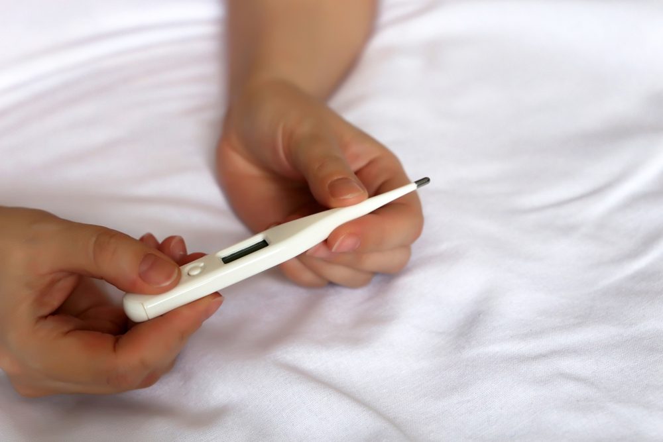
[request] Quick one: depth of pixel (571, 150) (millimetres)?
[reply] 508 millimetres
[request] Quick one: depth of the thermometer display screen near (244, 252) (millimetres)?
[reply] 413 millimetres
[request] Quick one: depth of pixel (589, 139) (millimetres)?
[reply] 513 millimetres
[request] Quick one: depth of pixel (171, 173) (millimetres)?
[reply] 519 millimetres
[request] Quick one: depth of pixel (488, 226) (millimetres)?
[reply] 473 millimetres
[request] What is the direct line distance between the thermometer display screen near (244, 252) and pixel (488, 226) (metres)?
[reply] 0.122 metres
